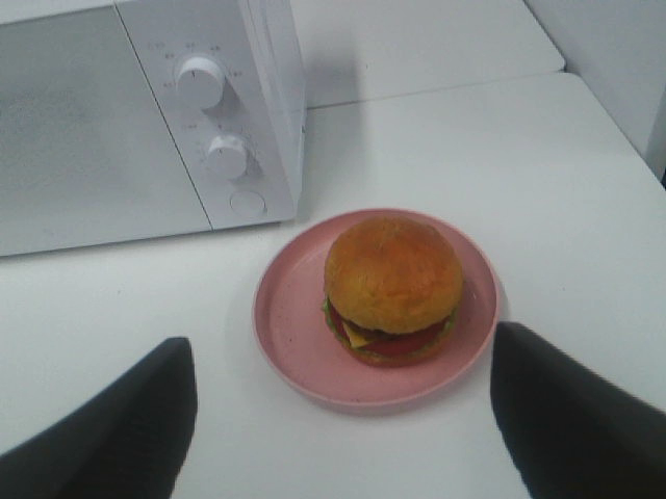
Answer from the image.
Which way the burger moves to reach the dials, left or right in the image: left.
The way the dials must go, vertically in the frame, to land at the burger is down.
